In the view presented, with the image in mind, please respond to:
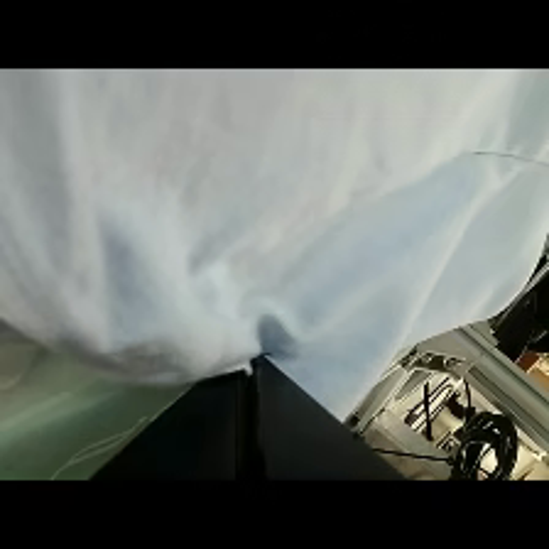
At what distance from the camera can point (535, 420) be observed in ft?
1.083

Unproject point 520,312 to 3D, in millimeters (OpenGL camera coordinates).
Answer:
(252, -27, -559)

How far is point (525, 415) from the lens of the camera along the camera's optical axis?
332 mm

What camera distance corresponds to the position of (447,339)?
1.155 ft

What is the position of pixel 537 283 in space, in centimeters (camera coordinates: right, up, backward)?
(25.8, 0.1, -53.8)

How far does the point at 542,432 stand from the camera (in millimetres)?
328

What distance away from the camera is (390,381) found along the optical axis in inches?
15.58

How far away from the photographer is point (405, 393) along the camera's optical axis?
453mm

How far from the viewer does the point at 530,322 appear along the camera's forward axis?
1.898ft

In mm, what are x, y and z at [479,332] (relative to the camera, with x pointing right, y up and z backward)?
(136, -29, -359)

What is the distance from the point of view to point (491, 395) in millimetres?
344

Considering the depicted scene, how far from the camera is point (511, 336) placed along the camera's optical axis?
55.8cm
